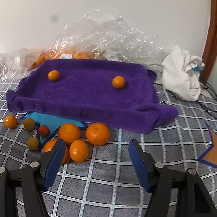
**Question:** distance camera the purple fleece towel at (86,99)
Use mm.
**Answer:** approx. 283 mm

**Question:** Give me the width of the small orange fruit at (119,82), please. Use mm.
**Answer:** approx. 34 mm

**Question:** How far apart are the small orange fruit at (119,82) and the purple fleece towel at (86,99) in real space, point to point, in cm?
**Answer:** approx. 8.8 cm

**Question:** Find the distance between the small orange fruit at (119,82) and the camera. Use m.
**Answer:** approx. 0.288 m

